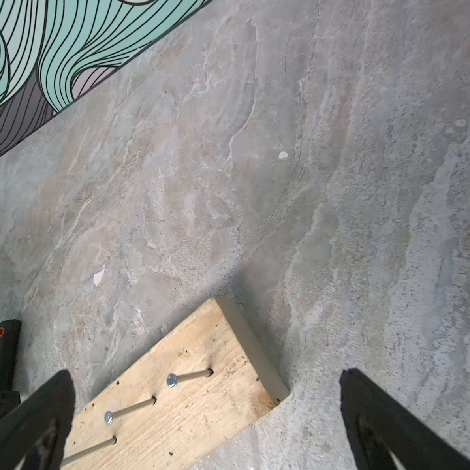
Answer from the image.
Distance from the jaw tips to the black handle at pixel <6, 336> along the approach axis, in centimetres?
19.5 centimetres forward.
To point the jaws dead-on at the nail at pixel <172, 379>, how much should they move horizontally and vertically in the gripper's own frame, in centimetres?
The in-plane displacement from the gripper axis to the nail at pixel <172, 379> amounts to 1.7 centimetres left and 4.8 centimetres down.
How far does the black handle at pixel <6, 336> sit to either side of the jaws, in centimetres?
For the black handle at pixel <6, 336>: 26.2 centimetres left.
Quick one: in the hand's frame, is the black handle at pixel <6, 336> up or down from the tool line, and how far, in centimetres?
In the gripper frame, the vertical correction needed to align with the black handle at pixel <6, 336> is 18.4 centimetres down.
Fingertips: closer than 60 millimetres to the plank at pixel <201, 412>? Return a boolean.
false
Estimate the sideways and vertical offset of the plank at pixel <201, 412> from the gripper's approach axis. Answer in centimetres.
To center the plank at pixel <201, 412> on the tool axis, the gripper moves 0.1 centimetres left and 9.6 centimetres down.
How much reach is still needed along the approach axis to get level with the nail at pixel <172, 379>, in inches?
1.5 inches.
